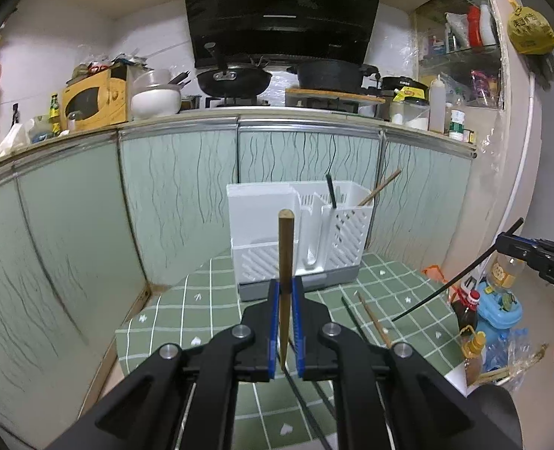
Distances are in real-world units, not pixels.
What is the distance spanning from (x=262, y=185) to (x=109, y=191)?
624 mm

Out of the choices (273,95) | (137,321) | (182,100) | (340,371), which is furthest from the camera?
(273,95)

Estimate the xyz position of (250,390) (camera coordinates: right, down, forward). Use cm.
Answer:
(-3.5, 20.8, 23.4)

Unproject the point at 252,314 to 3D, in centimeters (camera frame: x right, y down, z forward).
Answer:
(-1.1, 3.8, 9.3)

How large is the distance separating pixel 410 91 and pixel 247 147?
0.79m

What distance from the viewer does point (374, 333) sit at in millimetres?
317

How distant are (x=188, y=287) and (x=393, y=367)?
16.07 inches

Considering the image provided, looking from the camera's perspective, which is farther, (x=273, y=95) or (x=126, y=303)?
(x=273, y=95)

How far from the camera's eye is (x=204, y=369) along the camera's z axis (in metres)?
0.06

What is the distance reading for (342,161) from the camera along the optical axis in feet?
2.24

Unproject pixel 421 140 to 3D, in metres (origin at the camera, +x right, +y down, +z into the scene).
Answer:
(0.479, -0.288, 0.624)

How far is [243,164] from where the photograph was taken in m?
0.69

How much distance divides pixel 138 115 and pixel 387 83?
3.530 feet

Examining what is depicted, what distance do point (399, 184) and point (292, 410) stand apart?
718mm

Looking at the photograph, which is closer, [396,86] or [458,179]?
[458,179]

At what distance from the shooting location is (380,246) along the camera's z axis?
0.79 m

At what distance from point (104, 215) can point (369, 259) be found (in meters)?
0.82

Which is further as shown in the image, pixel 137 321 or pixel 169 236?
pixel 169 236

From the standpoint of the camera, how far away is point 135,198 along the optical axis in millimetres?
736

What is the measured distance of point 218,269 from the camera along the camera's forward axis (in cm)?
46.6

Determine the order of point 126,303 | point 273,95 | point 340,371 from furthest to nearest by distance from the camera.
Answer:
point 273,95
point 126,303
point 340,371

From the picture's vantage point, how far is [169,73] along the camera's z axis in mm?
620

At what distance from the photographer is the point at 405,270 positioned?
474 millimetres
